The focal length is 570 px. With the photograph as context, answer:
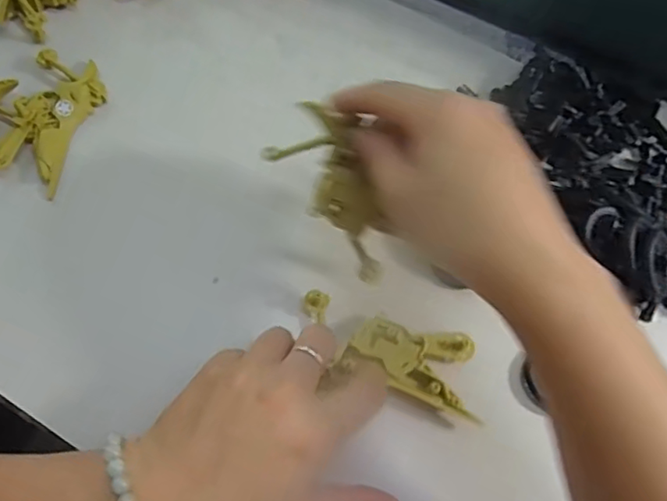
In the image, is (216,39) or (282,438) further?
(216,39)

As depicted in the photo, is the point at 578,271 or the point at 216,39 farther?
the point at 216,39

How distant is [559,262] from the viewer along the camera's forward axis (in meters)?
0.23

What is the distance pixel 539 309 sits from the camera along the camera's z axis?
0.23 metres

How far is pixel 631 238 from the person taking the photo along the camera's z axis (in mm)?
343

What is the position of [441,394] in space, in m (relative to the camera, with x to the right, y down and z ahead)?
(0.054, 0.077, 0.319)

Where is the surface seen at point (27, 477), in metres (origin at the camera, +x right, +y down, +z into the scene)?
(-0.136, 0.101, 0.237)

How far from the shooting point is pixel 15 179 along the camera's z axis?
34.1 cm

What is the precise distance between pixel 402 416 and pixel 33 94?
309mm

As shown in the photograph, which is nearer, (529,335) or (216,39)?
(529,335)

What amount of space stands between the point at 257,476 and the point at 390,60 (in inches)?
11.89

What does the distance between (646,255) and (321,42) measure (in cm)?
24.9

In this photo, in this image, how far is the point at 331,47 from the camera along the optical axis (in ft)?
1.38

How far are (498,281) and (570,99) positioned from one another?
213 millimetres

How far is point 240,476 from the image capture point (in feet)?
0.79

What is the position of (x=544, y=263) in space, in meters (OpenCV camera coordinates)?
(0.077, 0.005, 0.232)

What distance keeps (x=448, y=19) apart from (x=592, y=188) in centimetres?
16.5

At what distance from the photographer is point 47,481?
0.770 feet

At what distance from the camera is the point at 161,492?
228mm

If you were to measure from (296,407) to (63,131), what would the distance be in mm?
240

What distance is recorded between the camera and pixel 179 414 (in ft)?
0.82
